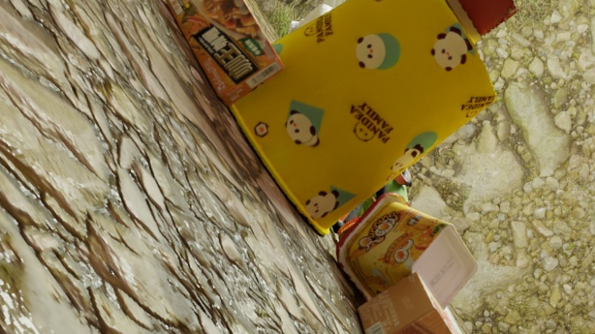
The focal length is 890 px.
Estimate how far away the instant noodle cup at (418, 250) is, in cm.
101.0
